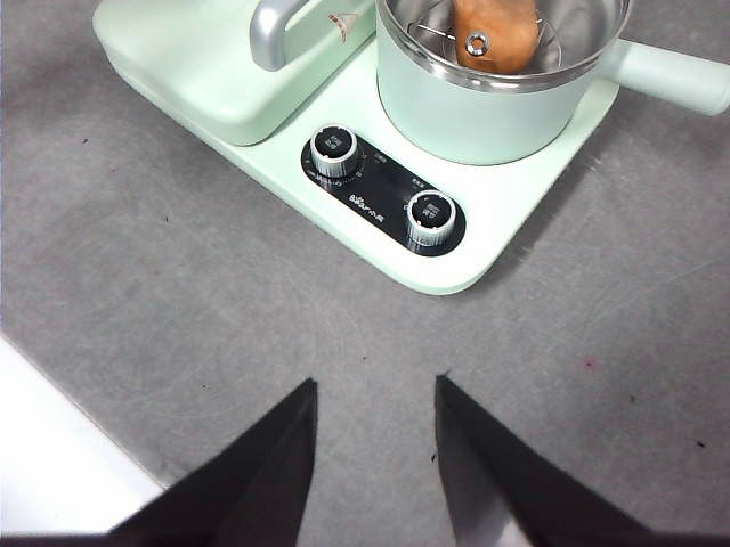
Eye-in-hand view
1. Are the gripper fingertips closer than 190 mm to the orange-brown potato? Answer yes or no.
no
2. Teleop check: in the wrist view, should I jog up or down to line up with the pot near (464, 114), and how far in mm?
up 47 mm
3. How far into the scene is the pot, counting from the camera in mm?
approx. 325 mm
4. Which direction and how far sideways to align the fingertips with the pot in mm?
right 57 mm
